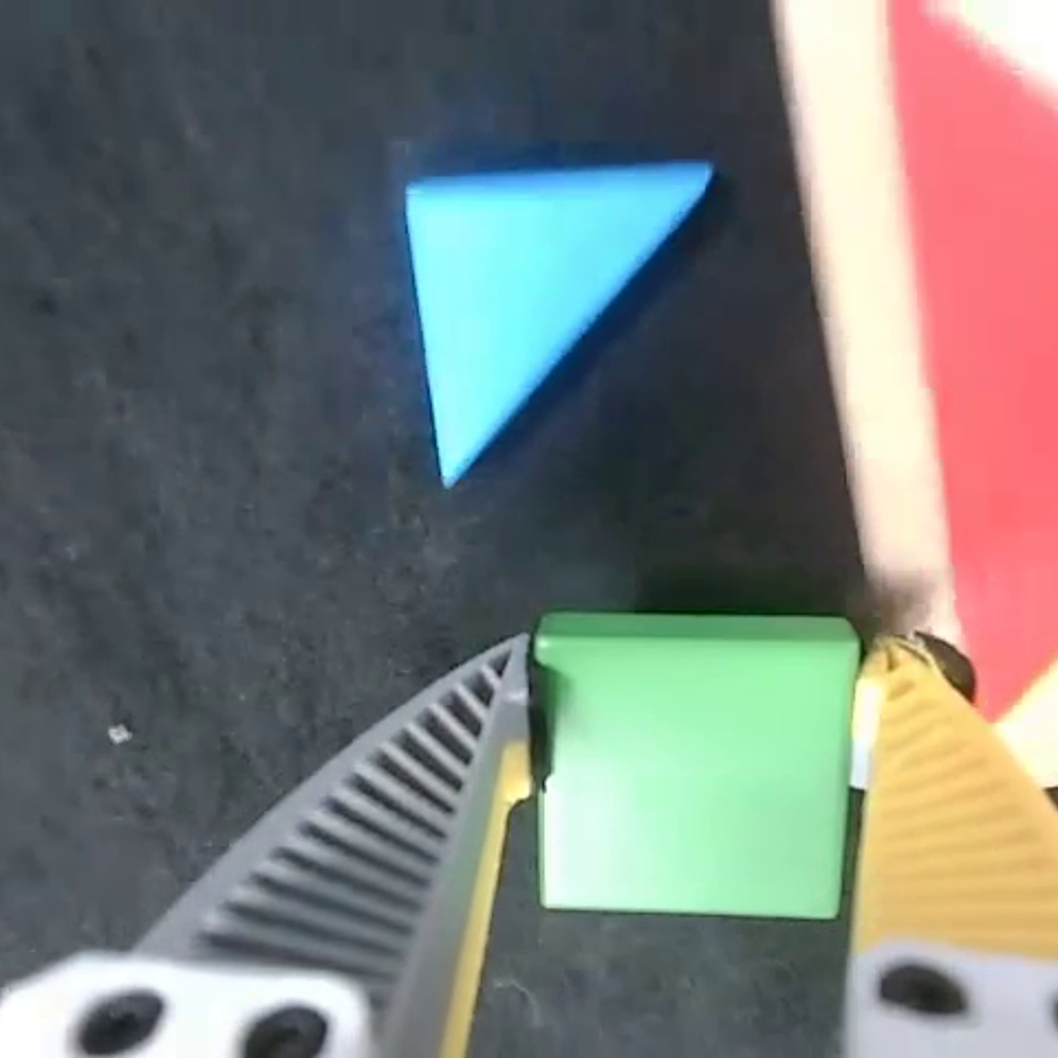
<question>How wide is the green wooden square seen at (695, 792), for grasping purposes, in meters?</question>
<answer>I'd say 0.037m.</answer>
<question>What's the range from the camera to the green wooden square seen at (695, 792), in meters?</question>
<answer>Looks like 0.125m.</answer>
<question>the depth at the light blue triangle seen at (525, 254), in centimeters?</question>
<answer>Its depth is about 11.6cm.</answer>
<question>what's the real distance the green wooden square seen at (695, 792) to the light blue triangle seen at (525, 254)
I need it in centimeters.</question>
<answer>It's about 6.8cm.</answer>
